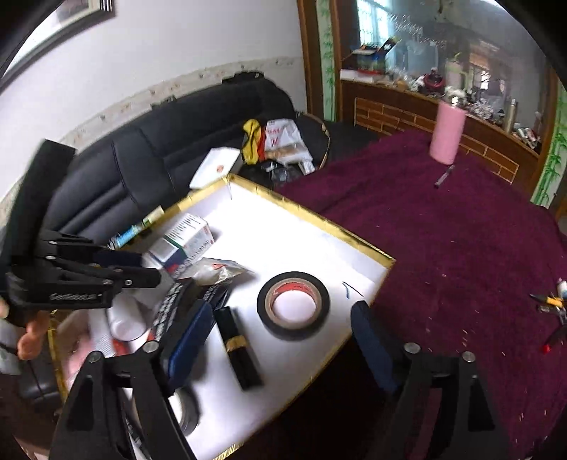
Let me know the depth of the black tape roll seen at (293, 306). Answer in m.
Answer:
0.187m
What's the z-distance of the purple tabletop seen at (460, 247) from the camera? Answer in m.
Answer:
0.217m
Work out which of the black tube seen at (237, 348) and the surface at (383, 386) is closer to the camera.
Answer:
the surface at (383, 386)
Camera-wise, the surface at (387, 206) or the surface at (197, 116), which is closer?
Answer:
the surface at (387, 206)
is the surface at (232, 147) further away than 2m from cam
Reply YES or NO.
Answer:
NO
between the surface at (317, 349) and the surface at (108, 194) which is further from camera
Answer:
the surface at (108, 194)
